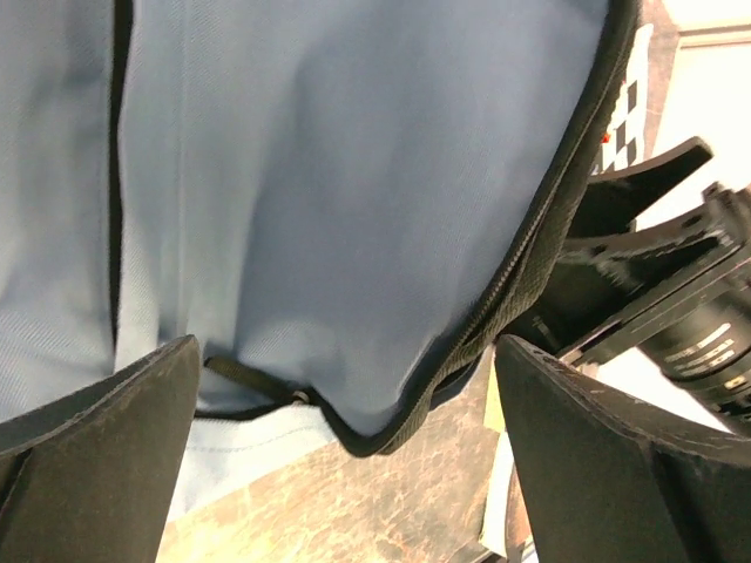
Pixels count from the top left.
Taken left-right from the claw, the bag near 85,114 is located 4.1 inches left.
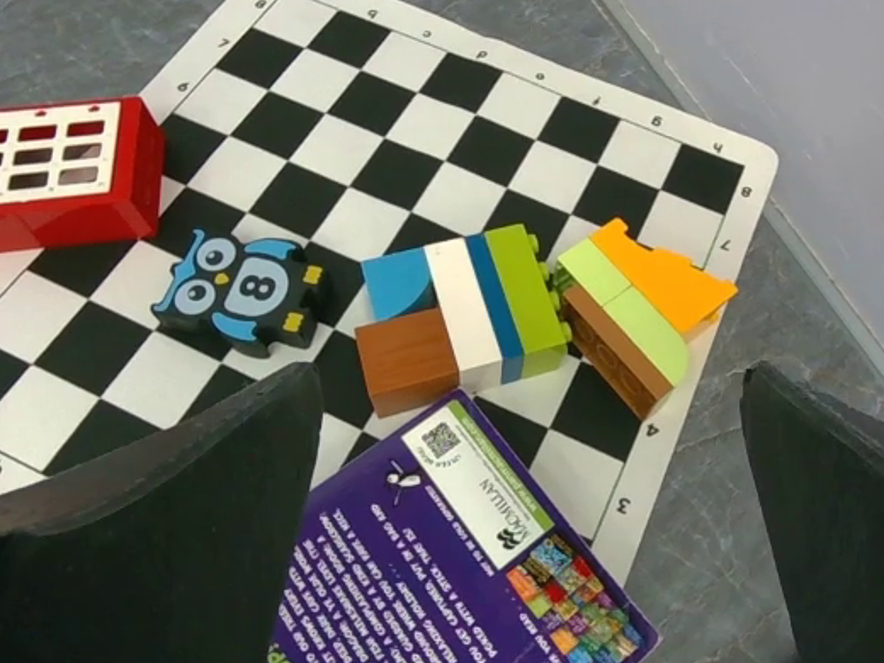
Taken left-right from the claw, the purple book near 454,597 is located 1.2 inches left.
